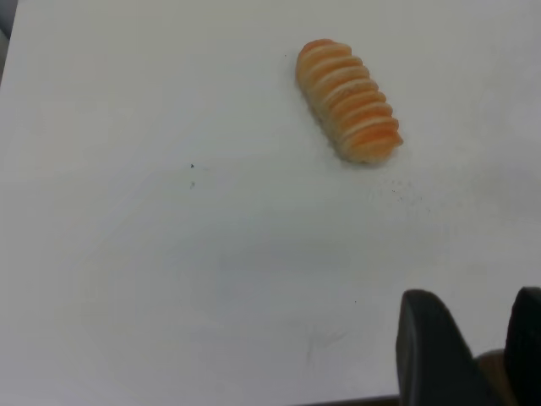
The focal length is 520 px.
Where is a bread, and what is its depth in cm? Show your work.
Location: (339, 89)
Edges: (318, 117), (376, 84)
Size in the image = √((376 - 318)² + (117 - 84)²) = 67 px
Physical size ≈ 5.9 cm
Depth = focal length × physical size / size in the image = 520 × 5.9 / 67 = 45.8 cm
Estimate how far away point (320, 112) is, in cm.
48.6
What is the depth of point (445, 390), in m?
0.081
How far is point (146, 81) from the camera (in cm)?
55.9
